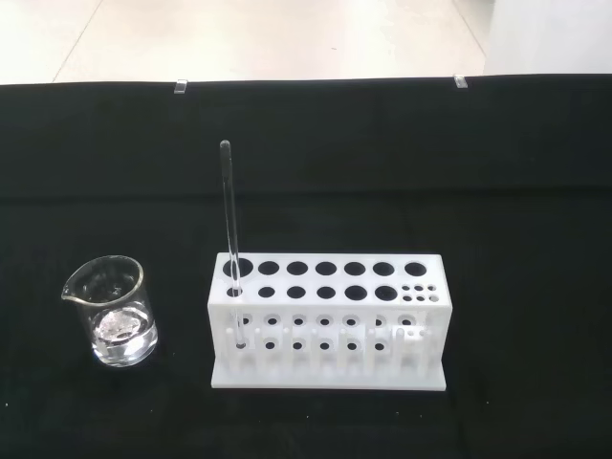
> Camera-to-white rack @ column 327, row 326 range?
0.556 meters
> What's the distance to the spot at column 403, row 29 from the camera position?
2.879 meters
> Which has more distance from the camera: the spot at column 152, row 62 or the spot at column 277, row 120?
The spot at column 152, row 62
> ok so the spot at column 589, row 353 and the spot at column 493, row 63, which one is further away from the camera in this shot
The spot at column 493, row 63
